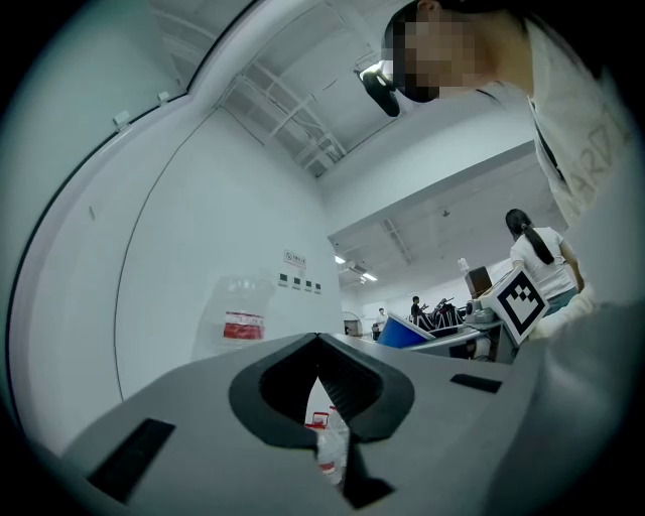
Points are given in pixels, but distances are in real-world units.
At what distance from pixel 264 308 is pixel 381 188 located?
5.845 ft

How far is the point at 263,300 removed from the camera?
2.268 feet

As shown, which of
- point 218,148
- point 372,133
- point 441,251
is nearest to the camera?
point 218,148

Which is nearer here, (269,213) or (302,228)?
(269,213)

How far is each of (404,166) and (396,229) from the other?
2.704 meters

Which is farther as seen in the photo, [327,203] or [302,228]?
[327,203]

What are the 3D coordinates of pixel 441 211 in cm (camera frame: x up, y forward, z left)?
(113.1, 309.0, -296.0)

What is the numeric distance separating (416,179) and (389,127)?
1297mm

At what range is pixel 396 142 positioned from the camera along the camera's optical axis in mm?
1685

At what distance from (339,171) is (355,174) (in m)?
0.412

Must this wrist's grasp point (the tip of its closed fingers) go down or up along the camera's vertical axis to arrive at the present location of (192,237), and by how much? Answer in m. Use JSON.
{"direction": "up", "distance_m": 0.163}

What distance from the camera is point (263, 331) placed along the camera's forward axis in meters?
0.647

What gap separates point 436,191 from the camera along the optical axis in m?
1.334

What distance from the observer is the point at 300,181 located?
209.9 centimetres

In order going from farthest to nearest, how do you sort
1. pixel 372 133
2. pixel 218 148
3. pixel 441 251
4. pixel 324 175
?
1. pixel 441 251
2. pixel 324 175
3. pixel 372 133
4. pixel 218 148

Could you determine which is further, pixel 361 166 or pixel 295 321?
pixel 361 166

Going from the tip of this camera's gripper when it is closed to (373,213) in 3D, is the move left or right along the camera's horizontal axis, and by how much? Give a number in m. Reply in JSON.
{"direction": "right", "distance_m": 0.593}

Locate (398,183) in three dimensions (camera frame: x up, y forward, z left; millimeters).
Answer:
(836, 1531, -877)

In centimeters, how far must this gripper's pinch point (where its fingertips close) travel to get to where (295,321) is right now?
110.8

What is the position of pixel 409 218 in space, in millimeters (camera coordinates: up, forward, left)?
(1003, 3546, -2271)

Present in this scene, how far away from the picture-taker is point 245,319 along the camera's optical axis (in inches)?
22.49

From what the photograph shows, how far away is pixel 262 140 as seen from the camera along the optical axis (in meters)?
1.611

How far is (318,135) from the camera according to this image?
1.890m

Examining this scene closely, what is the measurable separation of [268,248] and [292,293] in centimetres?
41.2

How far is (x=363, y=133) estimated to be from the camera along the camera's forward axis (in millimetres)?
2044

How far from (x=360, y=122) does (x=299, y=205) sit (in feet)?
5.599

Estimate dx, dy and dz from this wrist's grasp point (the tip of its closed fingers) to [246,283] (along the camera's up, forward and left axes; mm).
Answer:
(-68, 531, 349)
